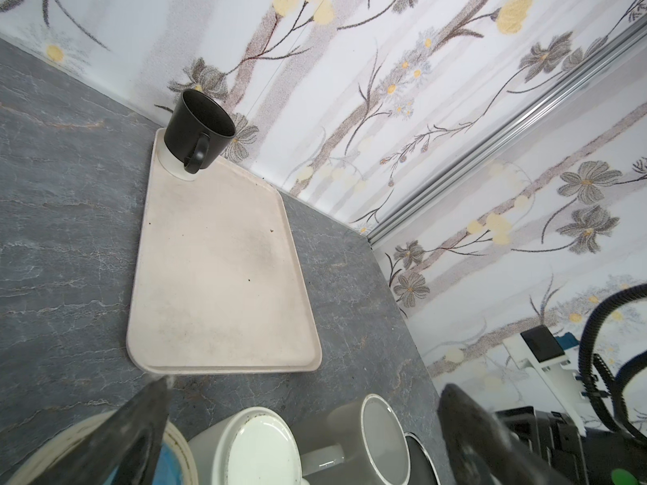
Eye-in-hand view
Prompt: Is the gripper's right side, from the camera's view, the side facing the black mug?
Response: no

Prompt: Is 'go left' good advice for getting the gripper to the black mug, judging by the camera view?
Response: yes

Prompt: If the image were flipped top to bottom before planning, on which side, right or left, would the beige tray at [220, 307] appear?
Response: left

